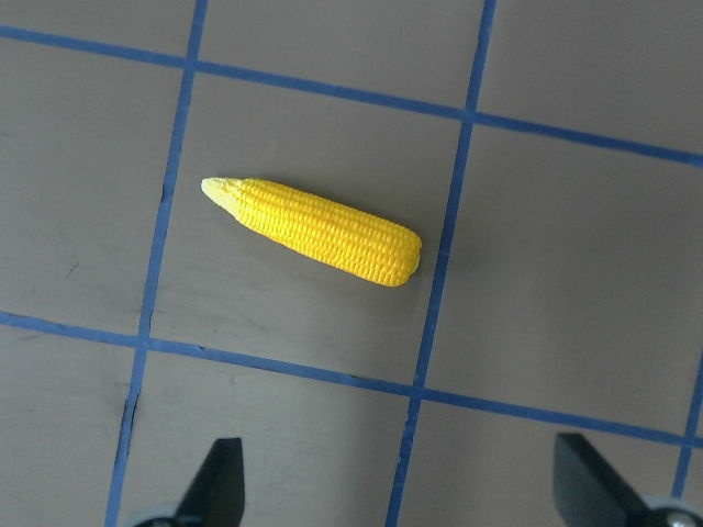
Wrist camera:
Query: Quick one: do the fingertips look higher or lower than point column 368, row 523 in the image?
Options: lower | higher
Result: higher
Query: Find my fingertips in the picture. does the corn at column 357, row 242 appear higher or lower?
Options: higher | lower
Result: higher
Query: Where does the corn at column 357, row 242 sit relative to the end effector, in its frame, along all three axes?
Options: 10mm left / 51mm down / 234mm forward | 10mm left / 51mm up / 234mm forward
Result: 10mm left / 51mm up / 234mm forward
